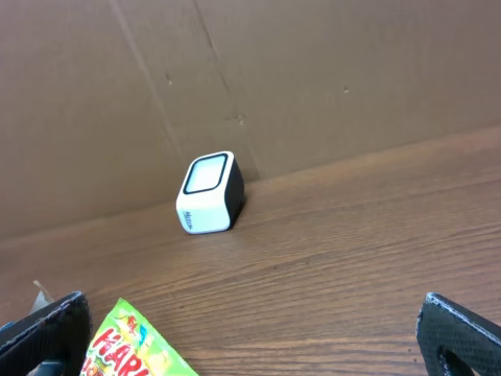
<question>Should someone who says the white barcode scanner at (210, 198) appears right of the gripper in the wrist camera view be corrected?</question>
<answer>yes</answer>
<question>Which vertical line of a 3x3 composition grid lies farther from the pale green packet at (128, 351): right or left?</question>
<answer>right</answer>
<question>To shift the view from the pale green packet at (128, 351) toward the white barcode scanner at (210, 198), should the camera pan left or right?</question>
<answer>right</answer>
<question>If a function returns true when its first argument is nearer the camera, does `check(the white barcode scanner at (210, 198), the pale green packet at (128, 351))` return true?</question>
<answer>no</answer>
